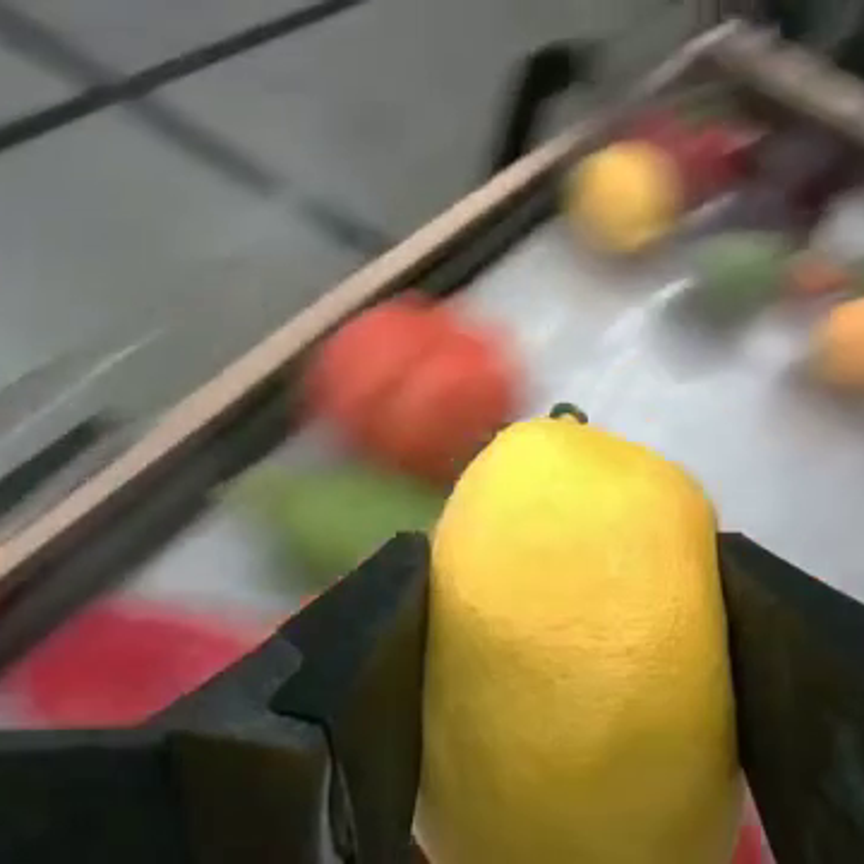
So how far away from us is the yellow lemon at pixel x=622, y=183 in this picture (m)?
The depth is 0.431 m.
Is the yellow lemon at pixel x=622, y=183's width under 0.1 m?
Yes
